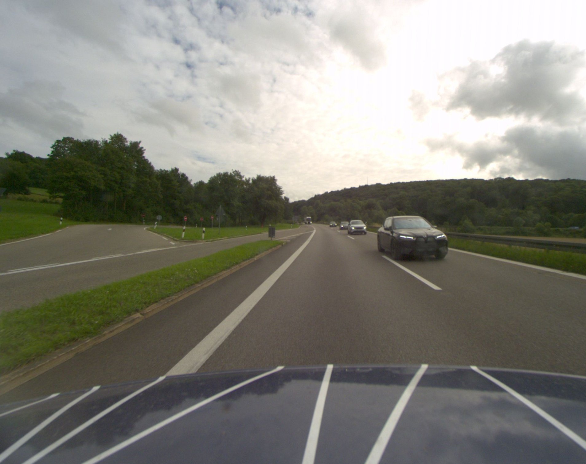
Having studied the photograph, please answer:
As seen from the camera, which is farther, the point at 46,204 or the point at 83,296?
the point at 46,204

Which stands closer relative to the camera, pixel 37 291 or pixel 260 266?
pixel 37 291

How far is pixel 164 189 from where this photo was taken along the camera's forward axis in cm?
7124

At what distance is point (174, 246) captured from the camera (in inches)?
795

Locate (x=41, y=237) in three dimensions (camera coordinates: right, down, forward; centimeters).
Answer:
(-1886, 39, 2438)

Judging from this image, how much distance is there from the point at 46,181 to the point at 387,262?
57238 millimetres

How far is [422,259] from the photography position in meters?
10.8

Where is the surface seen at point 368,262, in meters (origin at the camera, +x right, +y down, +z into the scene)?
(3.03, 1.21, 10.73)

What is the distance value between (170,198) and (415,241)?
83.1 meters

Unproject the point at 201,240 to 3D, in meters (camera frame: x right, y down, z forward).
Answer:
(-7.08, 0.67, 23.90)

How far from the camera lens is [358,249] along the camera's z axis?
15.5 m

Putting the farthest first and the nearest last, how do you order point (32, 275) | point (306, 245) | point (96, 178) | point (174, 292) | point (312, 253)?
1. point (96, 178)
2. point (306, 245)
3. point (312, 253)
4. point (32, 275)
5. point (174, 292)

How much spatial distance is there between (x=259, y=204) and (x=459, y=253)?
71994 mm

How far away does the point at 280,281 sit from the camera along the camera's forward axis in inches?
325

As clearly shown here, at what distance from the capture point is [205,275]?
27.1ft

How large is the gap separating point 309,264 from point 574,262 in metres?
8.27

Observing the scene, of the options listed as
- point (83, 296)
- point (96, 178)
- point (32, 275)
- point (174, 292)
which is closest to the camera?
point (174, 292)

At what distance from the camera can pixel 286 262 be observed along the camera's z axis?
1185cm

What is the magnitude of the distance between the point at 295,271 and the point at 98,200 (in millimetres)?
62676

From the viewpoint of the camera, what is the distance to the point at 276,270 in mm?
10132

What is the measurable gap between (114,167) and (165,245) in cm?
4581

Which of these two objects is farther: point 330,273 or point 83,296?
point 330,273

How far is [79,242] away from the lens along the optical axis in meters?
22.0
